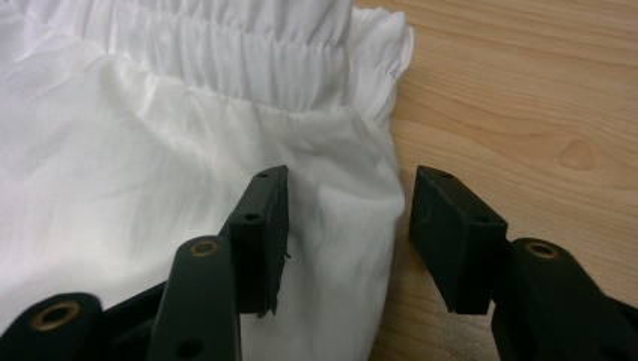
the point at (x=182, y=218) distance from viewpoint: 99 millimeters
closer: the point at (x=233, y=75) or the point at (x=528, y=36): The point at (x=233, y=75)
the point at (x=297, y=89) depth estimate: 123 millimeters
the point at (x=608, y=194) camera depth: 117 millimeters
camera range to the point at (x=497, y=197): 117 millimeters
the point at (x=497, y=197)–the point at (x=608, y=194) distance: 40 millimeters
